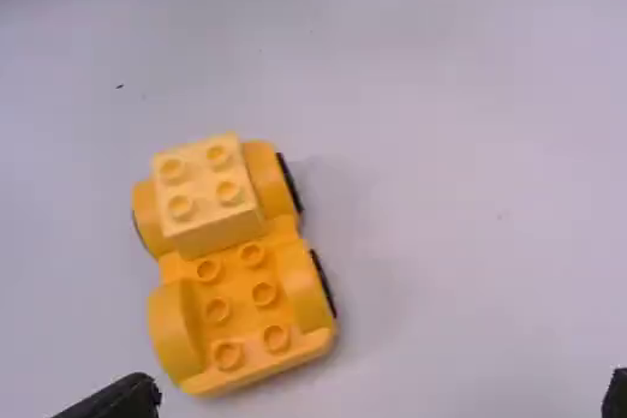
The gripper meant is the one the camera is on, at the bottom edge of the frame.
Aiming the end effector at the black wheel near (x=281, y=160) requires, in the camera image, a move up.
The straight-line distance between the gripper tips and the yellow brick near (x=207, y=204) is 9.8 cm.
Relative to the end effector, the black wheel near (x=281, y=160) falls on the left.
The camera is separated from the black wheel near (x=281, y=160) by 18.8 cm.
